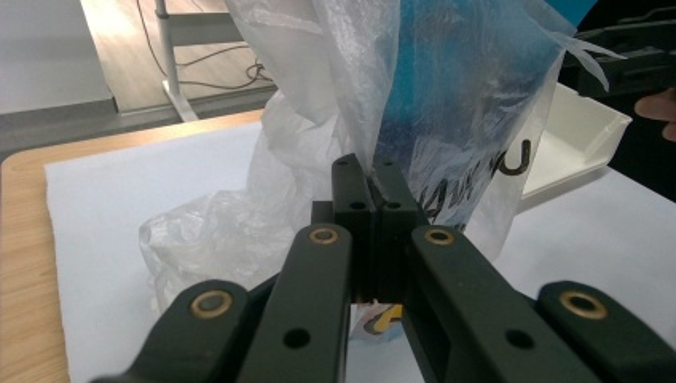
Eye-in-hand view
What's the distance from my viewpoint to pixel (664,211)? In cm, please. 48.8 centimetres
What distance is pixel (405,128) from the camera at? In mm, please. 145 millimetres
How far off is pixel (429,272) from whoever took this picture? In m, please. 0.068 metres
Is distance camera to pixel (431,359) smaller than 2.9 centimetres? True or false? false
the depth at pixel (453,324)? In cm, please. 5.8 centimetres
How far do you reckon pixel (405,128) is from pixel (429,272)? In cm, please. 8.8 centimetres
